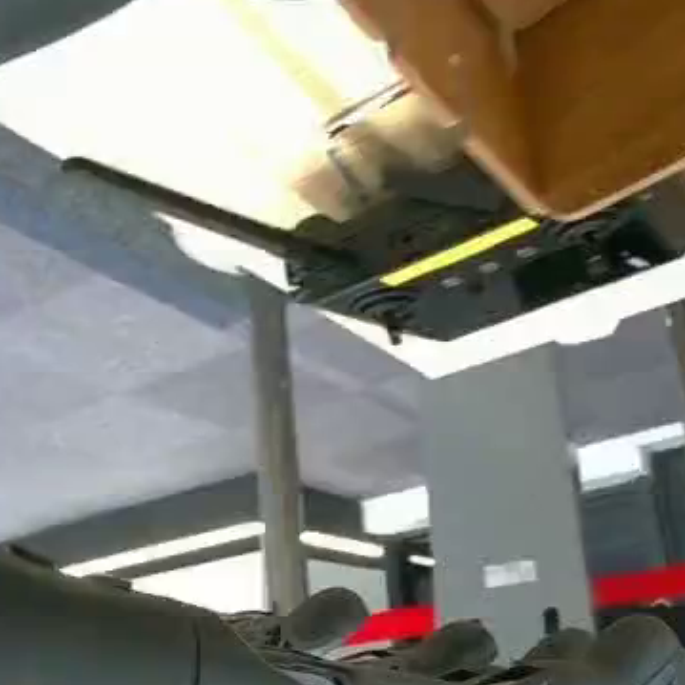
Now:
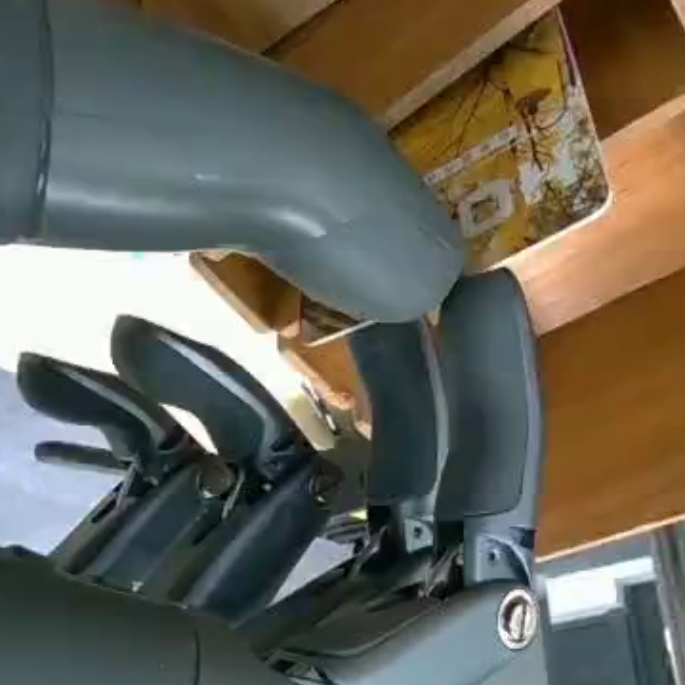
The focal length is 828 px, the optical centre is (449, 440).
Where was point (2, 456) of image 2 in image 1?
[28, 337]
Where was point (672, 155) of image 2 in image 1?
out of view
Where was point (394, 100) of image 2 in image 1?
out of view
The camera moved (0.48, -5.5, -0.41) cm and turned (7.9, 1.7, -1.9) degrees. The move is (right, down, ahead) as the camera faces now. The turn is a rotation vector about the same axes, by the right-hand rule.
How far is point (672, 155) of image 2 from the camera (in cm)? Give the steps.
Same point in image 1: out of view, so can't triangulate
Depth: about 17.6 cm
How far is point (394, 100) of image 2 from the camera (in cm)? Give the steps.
Same point in image 1: out of view, so can't triangulate
Depth: about 13.4 cm
